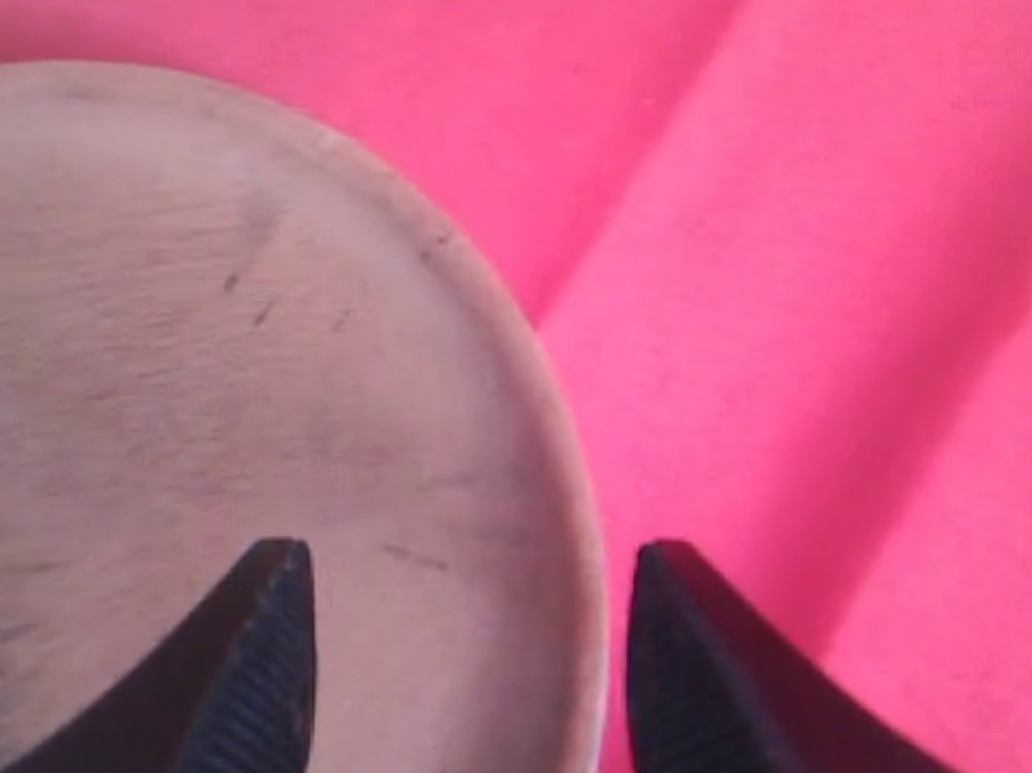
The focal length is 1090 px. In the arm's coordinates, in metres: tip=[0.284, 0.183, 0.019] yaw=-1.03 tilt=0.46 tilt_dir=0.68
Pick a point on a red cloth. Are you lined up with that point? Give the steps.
Red cloth: pixel (798, 116)
Spot straight below the gripper: (488, 582)
Gap right in the picture ~ 0.045 m
Gap up in the picture ~ 0.070 m
Picture right, in the arm's axes = (cos(yaw), sin(yaw)) = (cos(-1.03), sin(-1.03)) = (0.515, -0.857)
Picture up, in the arm's axes = (-sin(yaw), cos(yaw)) = (0.857, 0.515)
Move = gap right * picture right + gap up * picture up = 0.045 * (0.515, -0.857) + 0.070 * (0.857, 0.515) = (0.083, -0.003) m
Target = tip + move = (0.284, 0.183) + (0.083, -0.003) = (0.367, 0.180) m
Distance to move = sqrt(0.083**2 + (-0.003)**2) = 0.083 m
Lined up (within 0.02 m)? 0.083 >= 0.02, so no
